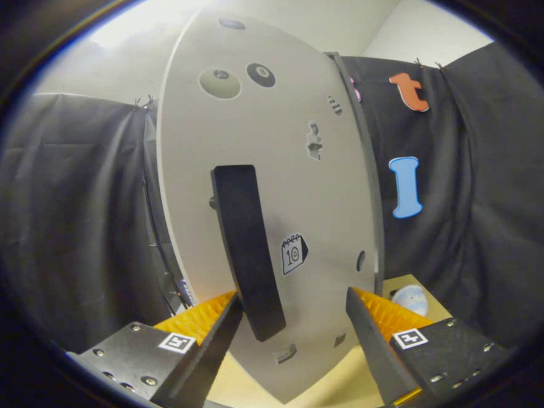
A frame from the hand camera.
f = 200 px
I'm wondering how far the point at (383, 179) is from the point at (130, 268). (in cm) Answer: 128.4 cm
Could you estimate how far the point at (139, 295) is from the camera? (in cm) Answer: It's roughly 77.3 cm from the lens.
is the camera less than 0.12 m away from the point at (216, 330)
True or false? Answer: true
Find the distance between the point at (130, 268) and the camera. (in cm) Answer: The depth is 76.8 cm.
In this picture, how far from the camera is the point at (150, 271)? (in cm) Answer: Roughly 84.4 cm.
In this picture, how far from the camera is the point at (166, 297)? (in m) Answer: 0.893 m from the camera.
